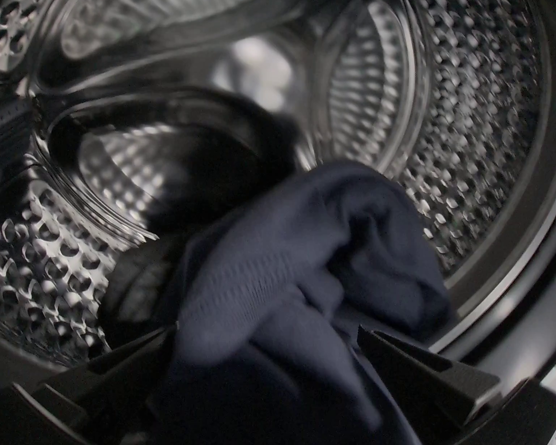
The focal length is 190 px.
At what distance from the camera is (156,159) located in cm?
16.7

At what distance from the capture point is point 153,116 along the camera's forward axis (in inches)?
5.51

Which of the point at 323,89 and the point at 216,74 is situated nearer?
the point at 216,74

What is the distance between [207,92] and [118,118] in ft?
0.300

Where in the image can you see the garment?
(295, 284)

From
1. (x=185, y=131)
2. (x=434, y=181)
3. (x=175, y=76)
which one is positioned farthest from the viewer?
(x=434, y=181)

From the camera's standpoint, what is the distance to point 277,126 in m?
0.179

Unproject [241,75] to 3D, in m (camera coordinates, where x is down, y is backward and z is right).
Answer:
(-0.130, -0.139, -0.030)

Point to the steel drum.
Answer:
(463,103)

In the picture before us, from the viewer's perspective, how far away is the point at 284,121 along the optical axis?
17.8 centimetres

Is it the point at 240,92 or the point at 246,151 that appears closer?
the point at 240,92

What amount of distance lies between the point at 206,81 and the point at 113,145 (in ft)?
0.372

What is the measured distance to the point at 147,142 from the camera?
0.153 metres

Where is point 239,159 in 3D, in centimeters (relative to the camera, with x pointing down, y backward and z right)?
(-6.7, -19.2, -4.0)

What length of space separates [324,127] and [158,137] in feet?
0.574

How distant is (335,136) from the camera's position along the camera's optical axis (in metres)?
0.221

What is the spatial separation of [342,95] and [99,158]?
274 millimetres

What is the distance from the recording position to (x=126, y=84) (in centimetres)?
11.6

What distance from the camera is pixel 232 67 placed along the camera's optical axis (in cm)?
13.3
